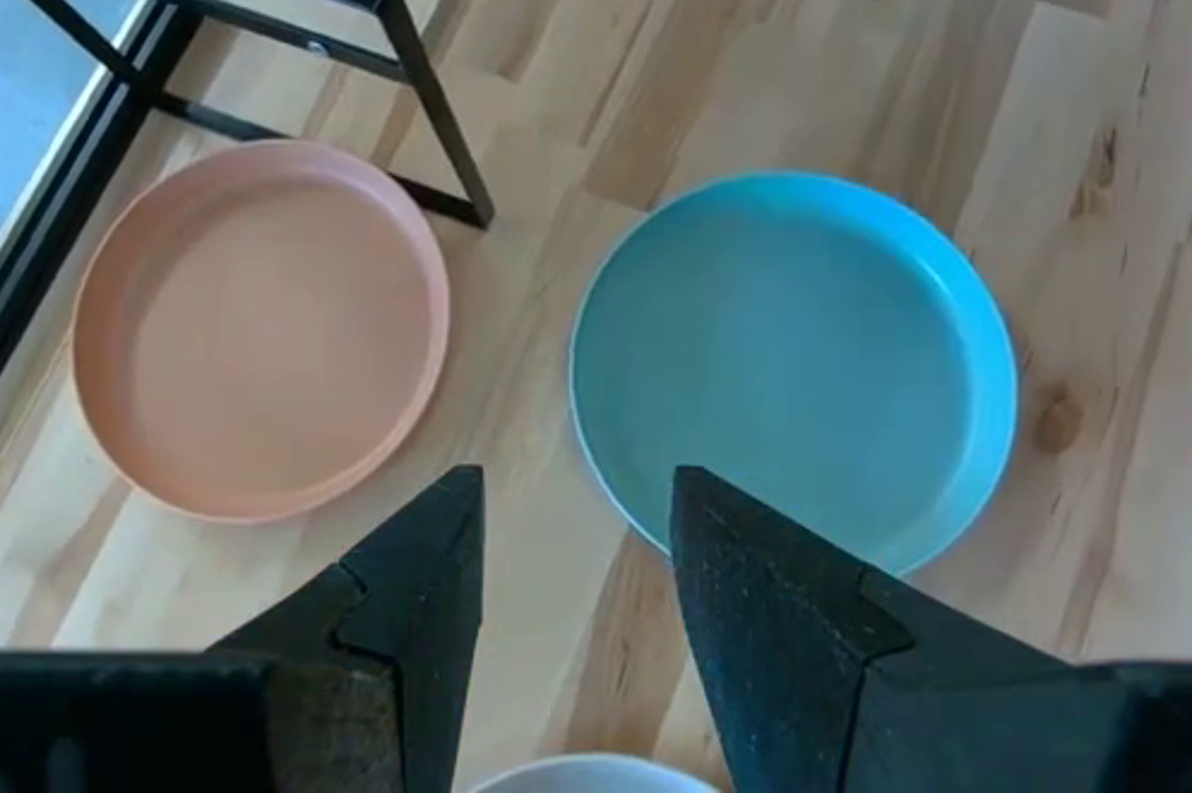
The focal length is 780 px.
width of the pale pink plate (cm) = 18
distance from camera to the pale pink plate (cm) = 39
